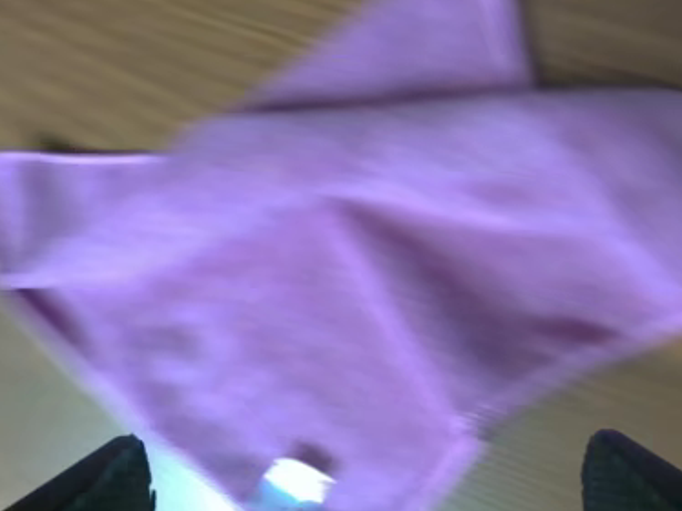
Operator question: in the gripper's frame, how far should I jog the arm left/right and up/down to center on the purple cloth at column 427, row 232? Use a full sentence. To center the purple cloth at column 427, row 232 on the tool axis, the gripper moves 30 mm right and 22 mm down.
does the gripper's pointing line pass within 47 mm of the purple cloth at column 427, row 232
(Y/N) Y
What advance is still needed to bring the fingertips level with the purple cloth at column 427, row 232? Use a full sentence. The approach depth from the fingertips to the purple cloth at column 427, row 232 is about 164 mm.
